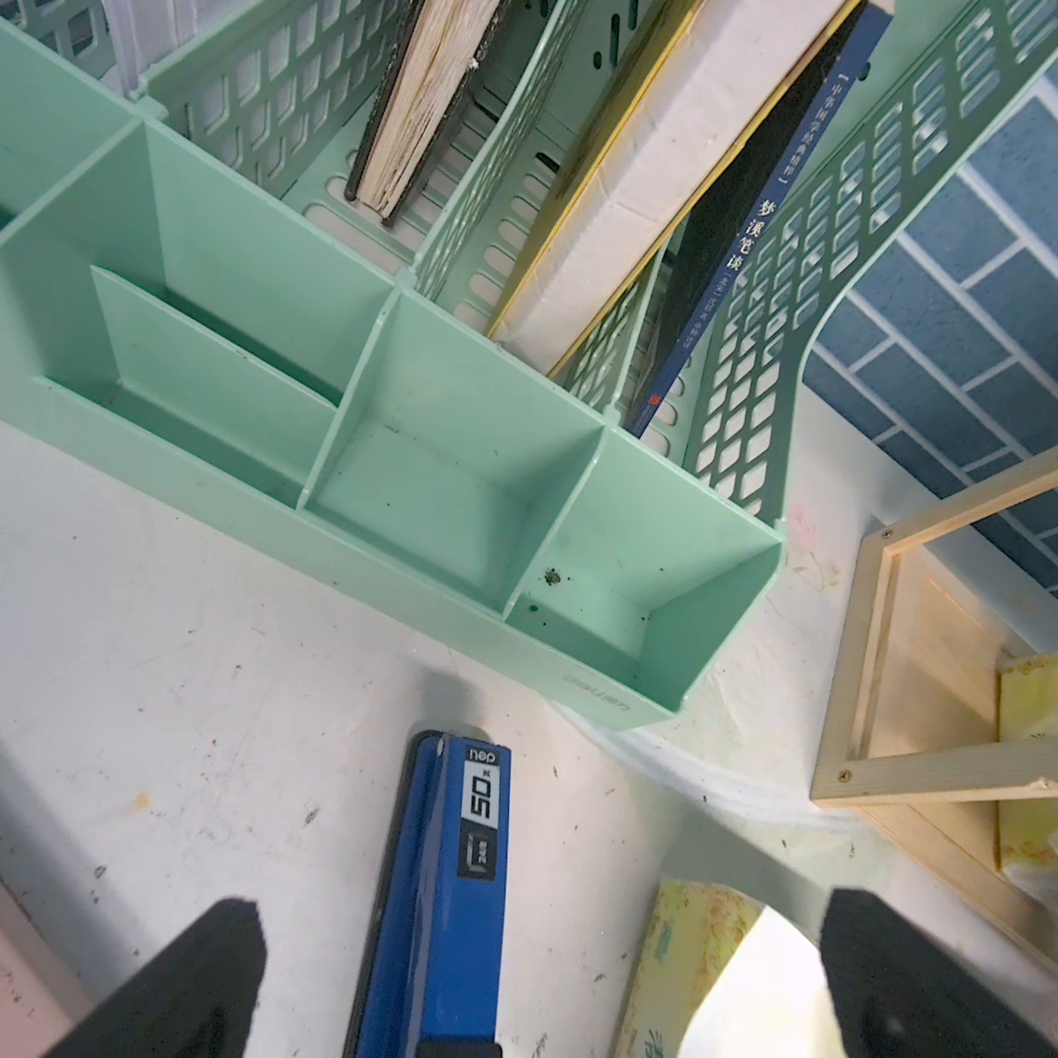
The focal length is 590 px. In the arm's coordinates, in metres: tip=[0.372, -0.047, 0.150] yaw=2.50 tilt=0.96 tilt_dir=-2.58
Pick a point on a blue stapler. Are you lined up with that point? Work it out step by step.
Blue stapler: at (448, 897)
Spot straight below the gripper: (362, 867)
Gap right in the picture ~ 0.018 m
Gap up in the picture ~ -0.007 m
Picture right, in the arm's axes = (cos(yaw), sin(yaw)) = (cos(2.50), sin(2.50)) = (-0.801, 0.598)
Picture up, in the arm's axes = (-sin(yaw), cos(yaw)) = (-0.598, -0.801)
Move = gap right * picture right + gap up * picture up = 0.018 * (-0.801, 0.598) + (-0.007) * (-0.598, -0.801) = (-0.010, 0.016) m
Goal = tip + move = (0.372, -0.047) + (-0.010, 0.016) = (0.362, -0.031) m
Length of the move = sqrt((-0.010)**2 + 0.016**2) = 0.019 m
Lined up (within 0.02 m)? 0.019 < 0.02, so yes
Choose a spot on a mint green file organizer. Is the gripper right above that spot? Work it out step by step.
Mint green file organizer: at (448, 513)
Spot straight below the gripper: (362, 867)
Gap right in the picture ~ 0.014 m
Gap up in the picture ~ 0.120 m
Picture right, in the arm's axes = (cos(yaw), sin(yaw)) = (cos(2.50), sin(2.50)) = (-0.801, 0.598)
Picture up, in the arm's axes = (-sin(yaw), cos(yaw)) = (-0.598, -0.801)
Move = gap right * picture right + gap up * picture up = 0.014 * (-0.801, 0.598) + 0.120 * (-0.598, -0.801) = (-0.083, -0.088) m
Goal = tip + move = (0.372, -0.047) + (-0.083, -0.088) = (0.289, -0.135) m
Length of the move = sqrt((-0.083)**2 + (-0.088)**2) = 0.121 m
Lined up (within 0.02 m)? 0.121 >= 0.02, so no
